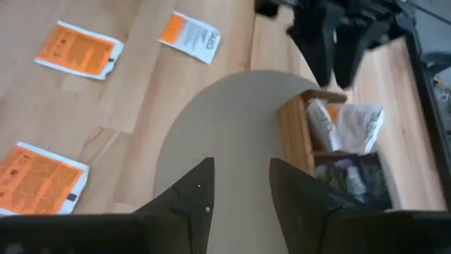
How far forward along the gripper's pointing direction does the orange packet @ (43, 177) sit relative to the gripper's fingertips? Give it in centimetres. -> Approx. 9.7 cm.
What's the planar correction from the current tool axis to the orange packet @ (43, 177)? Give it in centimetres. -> Go 19.0 cm to the left and 6.9 cm down.
